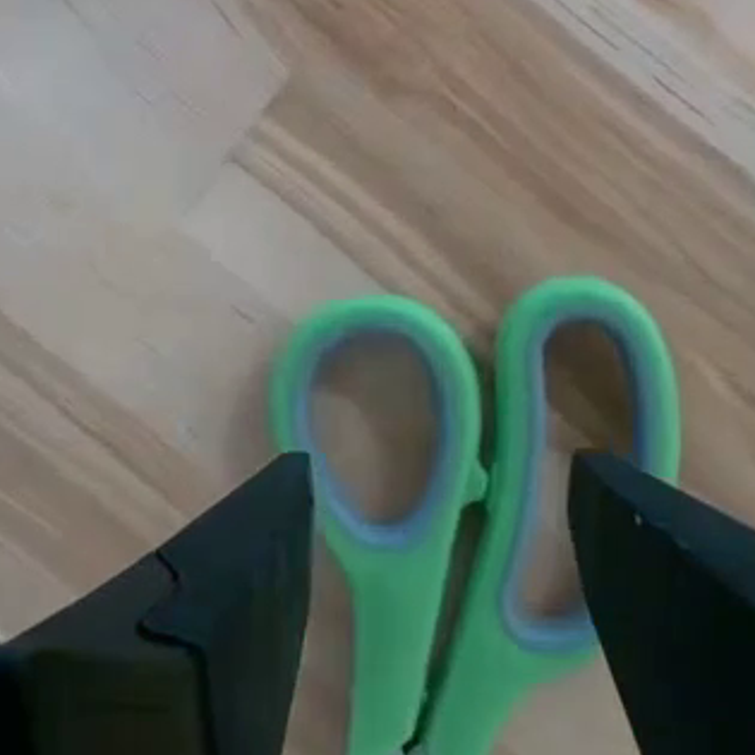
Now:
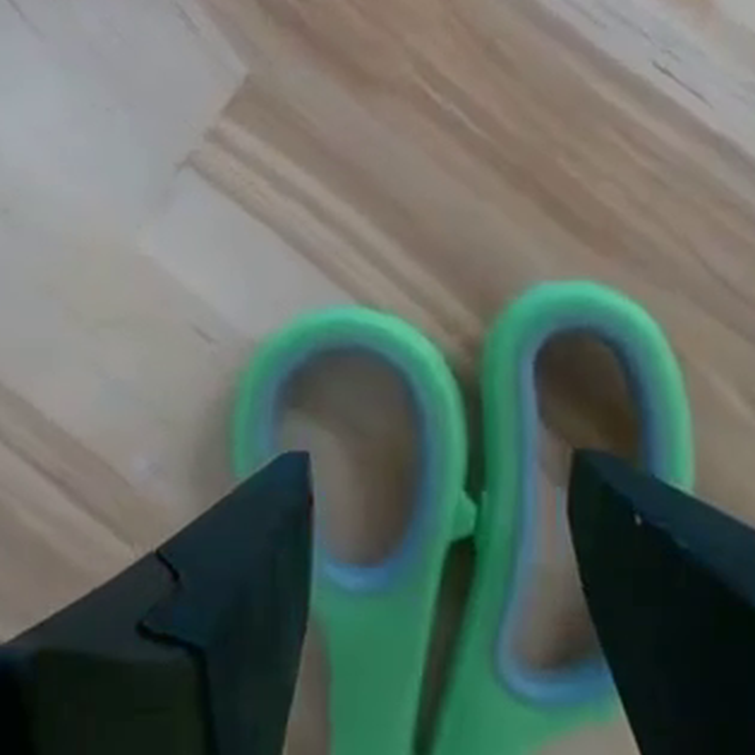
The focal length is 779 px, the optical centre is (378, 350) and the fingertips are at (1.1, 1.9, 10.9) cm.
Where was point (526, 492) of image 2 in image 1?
[533, 465]
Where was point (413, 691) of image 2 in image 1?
[427, 636]
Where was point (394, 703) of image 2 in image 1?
[409, 647]
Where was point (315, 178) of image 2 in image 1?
[347, 175]
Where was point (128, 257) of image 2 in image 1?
[173, 242]
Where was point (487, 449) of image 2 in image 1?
[499, 425]
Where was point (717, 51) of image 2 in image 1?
[716, 72]
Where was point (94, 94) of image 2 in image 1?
[142, 90]
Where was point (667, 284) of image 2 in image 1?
[662, 279]
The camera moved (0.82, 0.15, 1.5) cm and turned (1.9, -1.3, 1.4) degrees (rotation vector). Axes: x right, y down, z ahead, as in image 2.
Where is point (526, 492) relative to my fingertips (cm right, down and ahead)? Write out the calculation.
Match in image 1: (533, 465)
Lens distortion: small
With the camera's turn undone = (533, 465) rotated by (-1.9, 1.3, -1.4) degrees = (555, 488)
Disparity in x = 555 - 526 = 29 px
Pixels from centre = 555 - 378 = 177 px
Depth = (focal length * move right - pixels from centre * move ahead) / disparity = (779 * 0.82 - 177 * 1.5) / 29 = (638.78 - 265.5) / 29 = 373.28 / 29 = 12.9 cm
Right of the camera = (x - centre x) * depth / focal length = (526 - 378) * 12.9 / 779 = 2.5 cm
Down from the camera = (y - centre y) * depth / focal length = (492 - 350) * 12.9 / 779 = 2.4 cm
From the fingertips = (right, down, depth) - fingertips = (2.5, 2.4, 12.9) - (1.1, 1.9, 10.9) = (1.4, 0.5, 2.0) cm
Between the fingers? no
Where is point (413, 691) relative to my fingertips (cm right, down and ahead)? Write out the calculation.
Match in image 1: (427, 636)
Lens distortion: small
With the camera's turn undone = (427, 636) rotated by (-1.9, 1.3, -1.4) degrees = (453, 665)
Disparity in x = 453 - 413 = 40 px
Pixels from centre = 453 - 378 = 75 px
Depth = (focal length * move right - pixels from centre * move ahead) / disparity = (779 * 0.82 - 75 * 1.5) / 40 = (638.78 - 112.5) / 40 = 526.28 / 40 = 13.2 cm
Right of the camera = (x - centre x) * depth / focal length = (413 - 378) * 13.2 / 779 = 0.6 cm
Down from the camera = (y - centre y) * depth / focal length = (691 - 350) * 13.2 / 779 = 5.8 cm
From the fingertips = (right, down, depth) - fingertips = (0.6, 5.8, 13.2) - (1.1, 1.9, 10.9) = (-0.5, 3.9, 2.3) cm
Between the fingers? no
